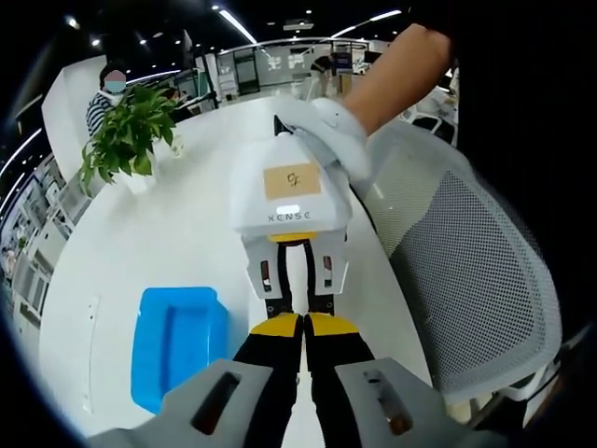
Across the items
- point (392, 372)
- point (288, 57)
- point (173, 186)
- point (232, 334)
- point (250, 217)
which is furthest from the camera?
point (288, 57)

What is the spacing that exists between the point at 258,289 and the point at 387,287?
0.171m

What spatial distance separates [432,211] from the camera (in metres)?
0.255

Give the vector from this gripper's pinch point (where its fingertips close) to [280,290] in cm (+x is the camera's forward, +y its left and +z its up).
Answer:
(4.3, 2.2, 0.3)

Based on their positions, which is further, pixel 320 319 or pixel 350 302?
pixel 350 302

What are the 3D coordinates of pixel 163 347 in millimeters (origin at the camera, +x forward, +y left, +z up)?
(182, 192, -170)

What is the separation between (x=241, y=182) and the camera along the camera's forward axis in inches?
3.67

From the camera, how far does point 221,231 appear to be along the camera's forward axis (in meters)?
0.334

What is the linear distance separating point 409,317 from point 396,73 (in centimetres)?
29.5

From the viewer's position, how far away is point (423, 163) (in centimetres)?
26.8

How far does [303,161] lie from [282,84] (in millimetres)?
6379

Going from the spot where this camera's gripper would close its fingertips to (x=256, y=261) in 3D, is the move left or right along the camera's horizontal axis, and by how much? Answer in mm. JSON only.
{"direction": "left", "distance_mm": 41}

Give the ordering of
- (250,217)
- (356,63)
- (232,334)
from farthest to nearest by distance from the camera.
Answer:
1. (356,63)
2. (232,334)
3. (250,217)

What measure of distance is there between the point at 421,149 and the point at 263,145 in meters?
0.283

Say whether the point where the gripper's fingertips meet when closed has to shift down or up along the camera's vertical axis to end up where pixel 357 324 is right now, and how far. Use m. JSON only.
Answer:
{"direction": "down", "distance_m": 0.060}

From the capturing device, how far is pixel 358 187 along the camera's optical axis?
39.4 centimetres

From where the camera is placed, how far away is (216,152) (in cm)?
60.2

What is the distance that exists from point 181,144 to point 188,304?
66.3 cm

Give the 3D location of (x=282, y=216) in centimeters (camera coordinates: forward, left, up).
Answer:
(8.8, 0.9, 0.4)

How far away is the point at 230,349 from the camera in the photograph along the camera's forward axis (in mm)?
194

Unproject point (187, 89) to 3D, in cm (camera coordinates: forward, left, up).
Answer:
(381.1, 318.9, 377.0)

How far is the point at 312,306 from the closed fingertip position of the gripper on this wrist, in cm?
4.6

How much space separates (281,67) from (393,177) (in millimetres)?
6191

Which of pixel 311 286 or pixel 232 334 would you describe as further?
pixel 232 334

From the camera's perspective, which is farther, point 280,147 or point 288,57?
point 288,57

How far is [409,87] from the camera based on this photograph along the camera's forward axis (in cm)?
16.3

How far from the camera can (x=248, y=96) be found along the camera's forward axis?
4820mm
